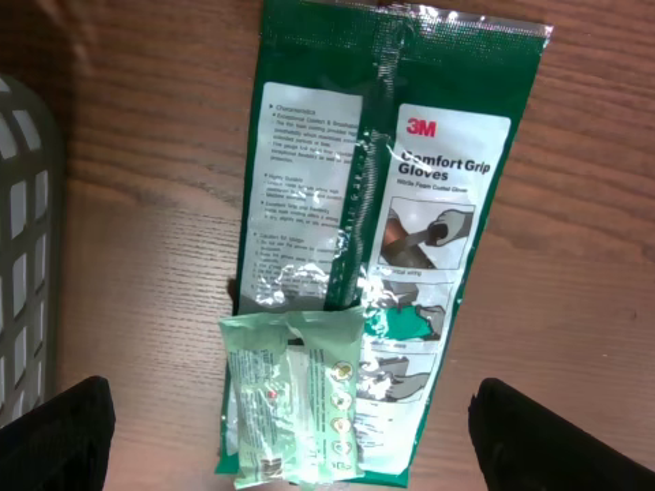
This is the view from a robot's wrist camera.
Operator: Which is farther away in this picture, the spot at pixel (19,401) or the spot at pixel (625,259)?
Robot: The spot at pixel (625,259)
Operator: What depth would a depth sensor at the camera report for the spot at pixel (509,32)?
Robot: 22.7 cm
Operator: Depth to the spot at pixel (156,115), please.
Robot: 22.8 cm
